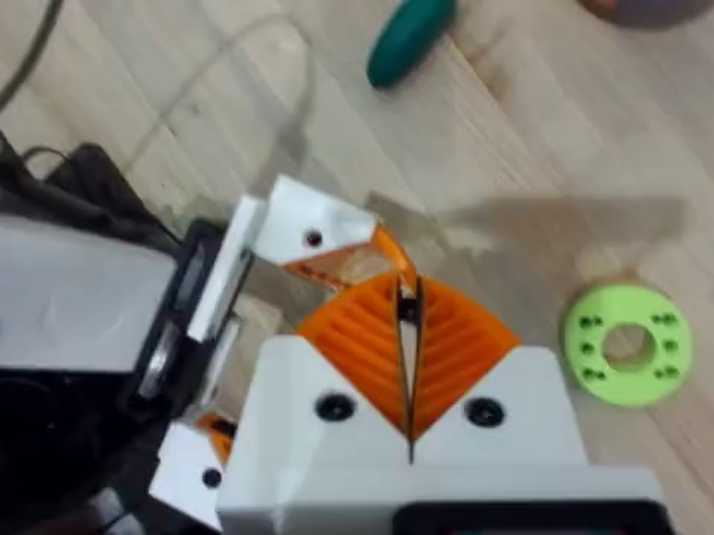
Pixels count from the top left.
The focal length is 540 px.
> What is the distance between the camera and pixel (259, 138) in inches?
17.9
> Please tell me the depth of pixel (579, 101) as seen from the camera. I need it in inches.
15.5
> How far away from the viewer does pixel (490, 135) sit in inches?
16.2
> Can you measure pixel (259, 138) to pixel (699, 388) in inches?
15.7
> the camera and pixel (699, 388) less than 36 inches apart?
yes
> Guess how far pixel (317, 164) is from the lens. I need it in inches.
17.6
